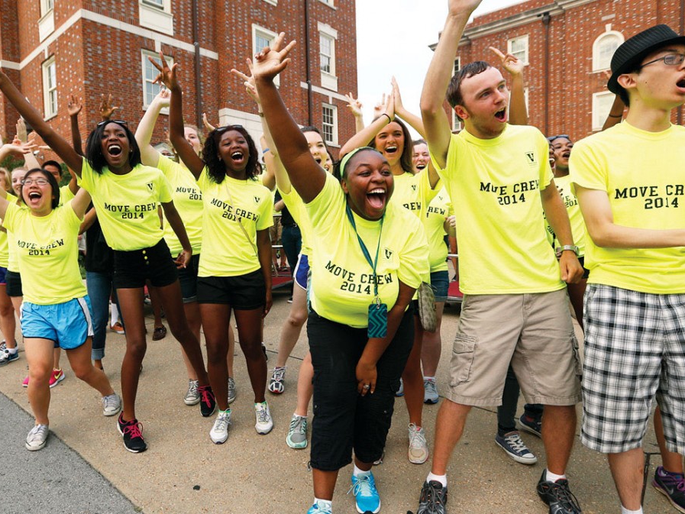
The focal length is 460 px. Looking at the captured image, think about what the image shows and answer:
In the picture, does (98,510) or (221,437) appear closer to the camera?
(98,510)

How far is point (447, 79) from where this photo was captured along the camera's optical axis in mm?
2053

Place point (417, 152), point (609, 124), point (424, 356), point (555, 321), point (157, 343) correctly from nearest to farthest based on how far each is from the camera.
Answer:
point (555, 321), point (609, 124), point (424, 356), point (417, 152), point (157, 343)

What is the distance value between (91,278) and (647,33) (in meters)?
4.46

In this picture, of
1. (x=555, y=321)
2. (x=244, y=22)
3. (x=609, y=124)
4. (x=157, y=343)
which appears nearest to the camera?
(x=555, y=321)

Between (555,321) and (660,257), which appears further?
(555,321)

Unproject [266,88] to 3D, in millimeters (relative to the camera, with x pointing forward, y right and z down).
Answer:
(1818, -295, -659)

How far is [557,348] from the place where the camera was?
7.31 ft

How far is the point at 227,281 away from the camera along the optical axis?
320cm

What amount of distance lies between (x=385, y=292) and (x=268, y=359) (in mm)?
3049

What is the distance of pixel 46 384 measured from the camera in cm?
314

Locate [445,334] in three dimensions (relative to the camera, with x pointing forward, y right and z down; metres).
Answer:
(5.50, 1.24, 0.93)

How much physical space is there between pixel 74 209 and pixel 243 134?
137 centimetres

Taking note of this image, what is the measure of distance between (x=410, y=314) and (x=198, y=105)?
1437 cm

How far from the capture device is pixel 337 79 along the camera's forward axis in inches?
770

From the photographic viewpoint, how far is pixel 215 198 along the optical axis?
3.26m

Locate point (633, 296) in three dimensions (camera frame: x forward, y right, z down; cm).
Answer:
(188, 122, 17)

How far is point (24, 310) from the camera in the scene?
3233 millimetres

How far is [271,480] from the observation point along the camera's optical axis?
2.63 meters

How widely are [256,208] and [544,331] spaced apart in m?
2.10

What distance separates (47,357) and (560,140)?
428cm

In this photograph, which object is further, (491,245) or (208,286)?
(208,286)

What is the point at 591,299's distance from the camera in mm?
2031
